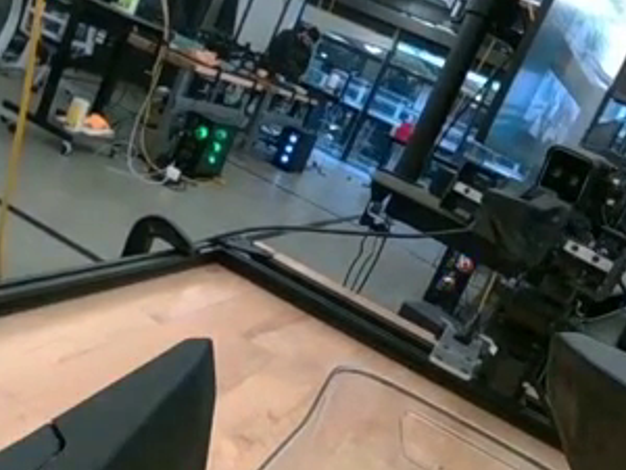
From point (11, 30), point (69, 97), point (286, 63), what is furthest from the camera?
point (286, 63)

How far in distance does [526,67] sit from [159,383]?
111.7 centimetres

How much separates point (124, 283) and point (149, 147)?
4.217 meters

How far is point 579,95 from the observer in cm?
140.3

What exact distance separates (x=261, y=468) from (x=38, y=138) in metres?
4.170

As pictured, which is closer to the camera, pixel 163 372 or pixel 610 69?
pixel 163 372

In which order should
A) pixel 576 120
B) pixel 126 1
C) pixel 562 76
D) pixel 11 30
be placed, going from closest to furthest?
pixel 562 76
pixel 576 120
pixel 11 30
pixel 126 1

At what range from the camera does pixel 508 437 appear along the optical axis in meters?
0.693

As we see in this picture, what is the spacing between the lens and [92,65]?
14.658 ft

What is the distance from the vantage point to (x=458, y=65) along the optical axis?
1.227 meters

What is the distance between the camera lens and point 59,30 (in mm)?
4062

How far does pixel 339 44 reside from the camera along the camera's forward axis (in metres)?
5.063

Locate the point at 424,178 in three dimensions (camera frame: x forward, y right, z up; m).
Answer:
(1.252, 0.206, 0.104)

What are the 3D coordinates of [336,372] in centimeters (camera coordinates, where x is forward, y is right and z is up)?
(66.5, 2.4, -13.5)

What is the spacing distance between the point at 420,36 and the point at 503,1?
3.816 m

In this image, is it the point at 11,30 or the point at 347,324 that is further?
the point at 11,30

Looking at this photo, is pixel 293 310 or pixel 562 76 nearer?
pixel 293 310

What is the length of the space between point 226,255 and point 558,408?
0.731m

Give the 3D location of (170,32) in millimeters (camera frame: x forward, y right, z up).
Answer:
(4393, -927, 1313)

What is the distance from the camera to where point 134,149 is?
4.538 metres

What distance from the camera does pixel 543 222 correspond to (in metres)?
0.562

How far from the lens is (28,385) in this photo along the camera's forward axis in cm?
42.9

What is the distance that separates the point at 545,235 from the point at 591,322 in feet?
0.679
